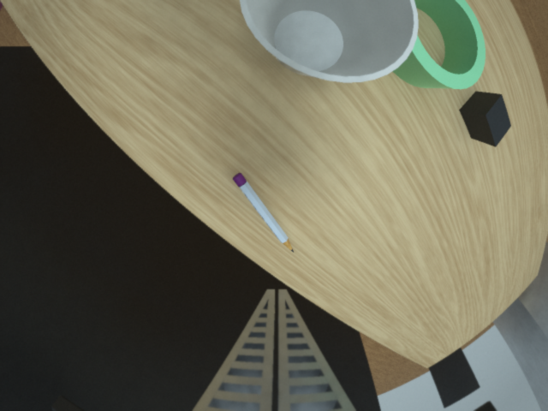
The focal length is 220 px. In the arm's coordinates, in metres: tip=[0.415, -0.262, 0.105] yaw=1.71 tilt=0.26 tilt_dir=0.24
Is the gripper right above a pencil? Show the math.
Pencil: pixel (261, 209)
Going straight down, the gripper lands at: (274, 194)
Offset right in the image ≈ -0.012 m
Offset up in the image ≈ -0.011 m
Image right, in the arm's axes = (cos(yaw), sin(yaw)) = (cos(1.71), sin(1.71)) = (-0.139, 0.990)
Image up, in the arm's axes = (-sin(yaw), cos(yaw)) = (-0.990, -0.139)
Move = offset right × image right + offset up × image up = -0.012 × (-0.139, 0.990) + (-0.011) × (-0.990, -0.139) = (0.013, -0.010) m
Target = tip + move = (0.415, -0.262) + (0.013, -0.010) = (0.428, -0.272) m
Distance to move = √(0.013² + (-0.010)²) = 0.016 m
Lined up (within 0.02 m)? 0.016 < 0.02, so yes
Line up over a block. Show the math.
Block: pixel (485, 117)
Going straight down, the gripper lands at: (274, 194)
Offset right in the image ≈ 0.203 m
Offset up in the image ≈ 0.102 m
Image right, in the arm's axes = (cos(yaw), sin(yaw)) = (cos(1.71), sin(1.71)) = (-0.139, 0.990)
Image up, in the arm's axes = (-sin(yaw), cos(yaw)) = (-0.990, -0.139)
Move = offset right × image right + offset up × image up = 0.203 × (-0.139, 0.990) + 0.102 × (-0.990, -0.139) = (-0.129, 0.187) m
Target = tip + move = (0.415, -0.262) + (-0.129, 0.187) = (0.286, -0.075) m
Distance to move = √((-0.129)² + 0.187²) = 0.227 m
Already lined up (within 0.02 m)? 0.227 ≥ 0.02, so no
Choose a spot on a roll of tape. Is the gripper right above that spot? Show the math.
Roll of tape: pixel (454, 46)
Going straight down, the gripper lands at: (274, 194)
Offset right in the image ≈ 0.174 m
Offset up in the image ≈ 0.167 m
Image right, in the arm's axes = (cos(yaw), sin(yaw)) = (cos(1.71), sin(1.71)) = (-0.139, 0.990)
Image up, in the arm's axes = (-sin(yaw), cos(yaw)) = (-0.990, -0.139)
Move = offset right × image right + offset up × image up = 0.174 × (-0.139, 0.990) + 0.167 × (-0.990, -0.139) = (-0.190, 0.149) m
Target = tip + move = (0.415, -0.262) + (-0.190, 0.149) = (0.225, -0.113) m
Distance to move = √((-0.190)² + 0.149²) = 0.241 m
Lined up (within 0.02 m)? 0.241 ≥ 0.02, so no
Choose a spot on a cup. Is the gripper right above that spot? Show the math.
Cup: pixel (335, 35)
Going straight down, the gripper lands at: (274, 194)
Offset right in the image ≈ 0.050 m
Offset up in the image ≈ 0.147 m
Image right, in the arm's axes = (cos(yaw), sin(yaw)) = (cos(1.71), sin(1.71)) = (-0.139, 0.990)
Image up, in the arm's axes = (-sin(yaw), cos(yaw)) = (-0.990, -0.139)
Move = offset right × image right + offset up × image up = 0.050 × (-0.139, 0.990) + 0.147 × (-0.990, -0.139) = (-0.152, 0.029) m
Target = tip + move = (0.415, -0.262) + (-0.152, 0.029) = (0.263, -0.233) m
Distance to move = √((-0.152)² + 0.029²) = 0.155 m
Lined up (within 0.02 m)? 0.155 ≥ 0.02, so no
